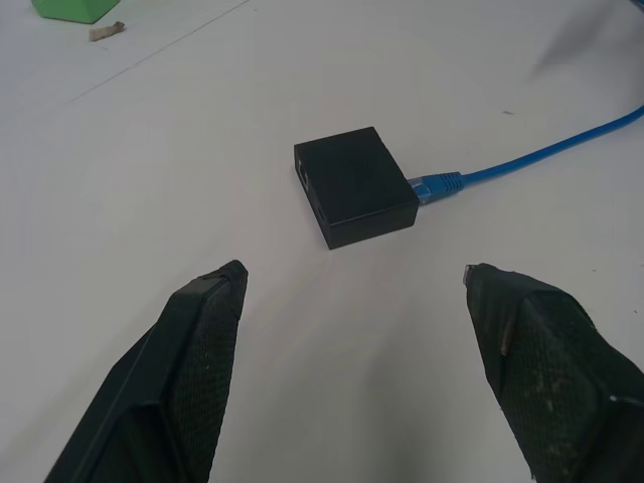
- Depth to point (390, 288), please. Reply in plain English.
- Depth: 172 millimeters.
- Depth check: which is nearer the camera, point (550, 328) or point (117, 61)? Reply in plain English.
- Point (550, 328) is closer.
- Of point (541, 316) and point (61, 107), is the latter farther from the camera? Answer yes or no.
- Yes
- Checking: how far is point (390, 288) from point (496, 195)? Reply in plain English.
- My estimate is 77 millimeters.
